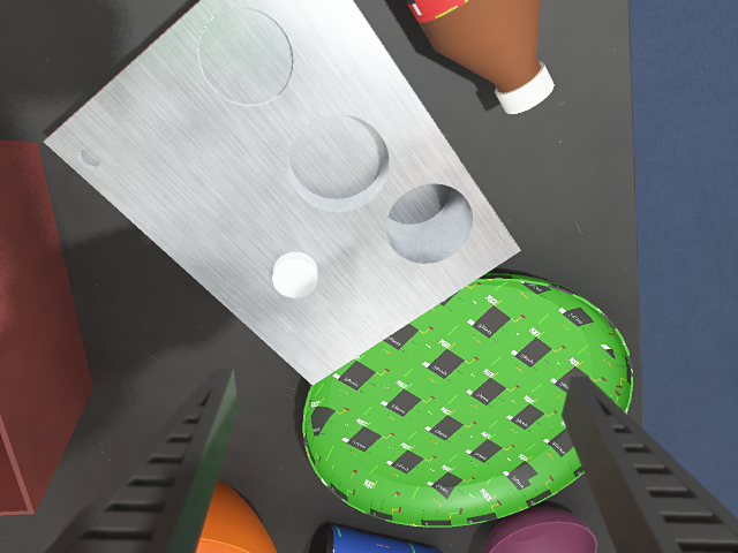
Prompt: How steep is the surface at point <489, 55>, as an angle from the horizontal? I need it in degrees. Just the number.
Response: 40

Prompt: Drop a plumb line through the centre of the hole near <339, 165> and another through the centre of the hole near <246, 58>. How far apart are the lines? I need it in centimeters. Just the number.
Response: 7

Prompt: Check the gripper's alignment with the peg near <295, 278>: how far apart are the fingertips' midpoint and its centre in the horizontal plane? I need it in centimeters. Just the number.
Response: 7

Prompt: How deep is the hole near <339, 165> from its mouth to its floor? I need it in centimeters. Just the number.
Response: 2

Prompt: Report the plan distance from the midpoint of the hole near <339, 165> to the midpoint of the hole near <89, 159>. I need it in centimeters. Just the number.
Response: 12

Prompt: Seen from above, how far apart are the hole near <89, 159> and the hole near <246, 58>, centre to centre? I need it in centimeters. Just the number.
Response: 9

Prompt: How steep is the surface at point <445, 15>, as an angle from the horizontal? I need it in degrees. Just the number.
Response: 42

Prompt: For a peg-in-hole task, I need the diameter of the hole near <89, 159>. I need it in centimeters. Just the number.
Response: 1

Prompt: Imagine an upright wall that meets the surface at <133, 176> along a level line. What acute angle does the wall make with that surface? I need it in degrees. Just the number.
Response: 90

